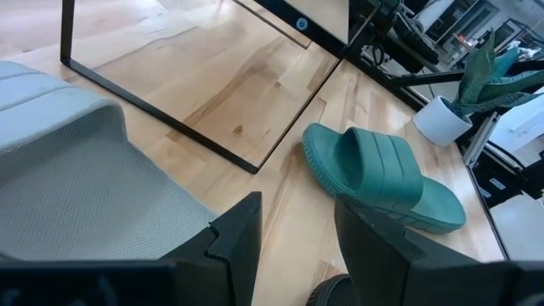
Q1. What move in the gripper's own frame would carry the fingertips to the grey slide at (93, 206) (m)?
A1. left: 0.117 m / down: 0.029 m / forward: 0.045 m

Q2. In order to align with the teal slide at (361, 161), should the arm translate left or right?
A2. right

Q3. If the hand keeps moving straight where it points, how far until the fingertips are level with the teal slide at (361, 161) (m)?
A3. 0.173 m

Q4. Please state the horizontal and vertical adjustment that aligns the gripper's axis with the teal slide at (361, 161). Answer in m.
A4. right: 0.081 m / down: 0.048 m

